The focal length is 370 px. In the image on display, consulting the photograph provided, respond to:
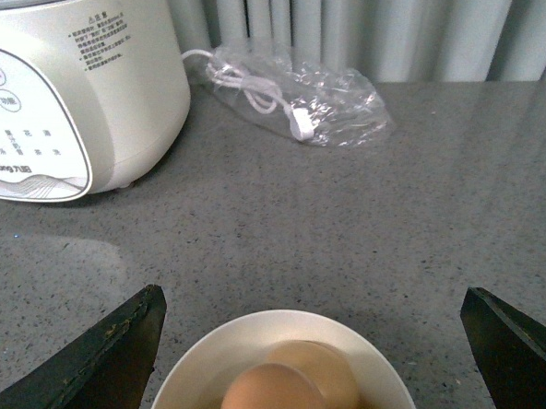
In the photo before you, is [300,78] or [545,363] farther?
[300,78]

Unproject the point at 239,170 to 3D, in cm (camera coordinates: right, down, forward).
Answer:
(-3.3, -3.3, 36.8)

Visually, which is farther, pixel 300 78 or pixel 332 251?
pixel 300 78

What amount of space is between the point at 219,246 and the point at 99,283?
0.305 ft

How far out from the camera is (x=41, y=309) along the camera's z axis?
0.258 metres

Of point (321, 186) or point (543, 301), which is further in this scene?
point (321, 186)

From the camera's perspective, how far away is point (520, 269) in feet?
0.850

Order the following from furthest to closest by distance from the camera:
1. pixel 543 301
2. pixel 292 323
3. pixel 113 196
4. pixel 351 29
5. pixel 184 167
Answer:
pixel 351 29 → pixel 184 167 → pixel 113 196 → pixel 543 301 → pixel 292 323

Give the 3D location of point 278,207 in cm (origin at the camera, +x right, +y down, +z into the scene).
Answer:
(0.5, 0.3, 32.3)

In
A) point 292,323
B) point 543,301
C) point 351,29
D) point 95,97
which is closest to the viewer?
point 292,323

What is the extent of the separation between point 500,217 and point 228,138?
27.7 centimetres

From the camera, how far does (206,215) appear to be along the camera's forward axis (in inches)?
12.64

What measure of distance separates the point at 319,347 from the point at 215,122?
32.6 cm

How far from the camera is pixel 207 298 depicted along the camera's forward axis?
0.255 meters

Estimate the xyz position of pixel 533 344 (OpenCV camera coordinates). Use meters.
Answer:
(0.054, 0.029, 0.073)

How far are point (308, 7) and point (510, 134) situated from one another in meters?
0.269

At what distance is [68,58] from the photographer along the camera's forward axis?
24.8 centimetres

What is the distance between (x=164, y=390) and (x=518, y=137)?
0.410m

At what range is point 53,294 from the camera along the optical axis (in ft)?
0.875

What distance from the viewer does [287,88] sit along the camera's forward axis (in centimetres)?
40.9

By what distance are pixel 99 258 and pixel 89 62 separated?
0.146 metres

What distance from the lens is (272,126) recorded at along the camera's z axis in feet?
1.380

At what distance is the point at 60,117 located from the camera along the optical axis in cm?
25.7
